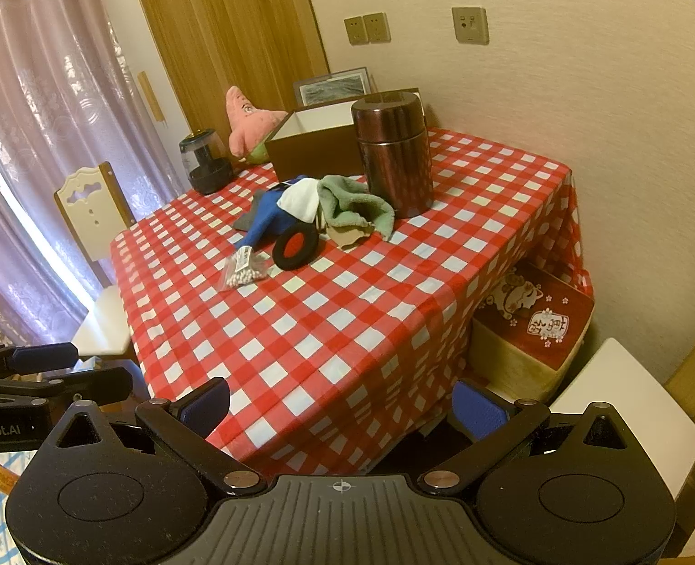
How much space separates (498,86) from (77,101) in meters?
1.674

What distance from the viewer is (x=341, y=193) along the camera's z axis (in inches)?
20.28

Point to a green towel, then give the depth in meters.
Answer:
[351,202], 0.529 meters

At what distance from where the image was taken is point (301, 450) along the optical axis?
37.6 cm

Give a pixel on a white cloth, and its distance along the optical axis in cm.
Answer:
[301,200], 56.5 cm

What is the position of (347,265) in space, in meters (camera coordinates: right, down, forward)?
(0.000, -0.025, 0.504)

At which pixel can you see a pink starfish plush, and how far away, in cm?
[246, 125], 80.5 cm

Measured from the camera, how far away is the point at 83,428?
0.205 ft

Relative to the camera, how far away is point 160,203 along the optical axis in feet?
5.073

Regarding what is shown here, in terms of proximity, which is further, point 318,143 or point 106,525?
point 318,143

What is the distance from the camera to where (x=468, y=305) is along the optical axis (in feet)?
1.569

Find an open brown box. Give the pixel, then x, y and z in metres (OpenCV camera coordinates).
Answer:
(315, 150), at (-0.065, -0.273, 0.666)

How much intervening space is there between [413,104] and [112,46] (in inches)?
61.90

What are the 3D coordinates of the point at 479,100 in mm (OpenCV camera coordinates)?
(309, -426, 677)

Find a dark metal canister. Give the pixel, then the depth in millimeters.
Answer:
(395, 159), 484 millimeters

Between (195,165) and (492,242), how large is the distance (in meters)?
0.717

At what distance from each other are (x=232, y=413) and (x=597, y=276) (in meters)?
0.816

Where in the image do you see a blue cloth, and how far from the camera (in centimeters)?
(262,221), 56.9 centimeters

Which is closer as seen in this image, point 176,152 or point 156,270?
point 156,270

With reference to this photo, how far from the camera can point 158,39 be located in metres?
0.621

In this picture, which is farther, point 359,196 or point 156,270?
point 156,270

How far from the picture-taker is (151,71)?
81.6 cm

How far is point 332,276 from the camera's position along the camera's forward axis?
49.4cm
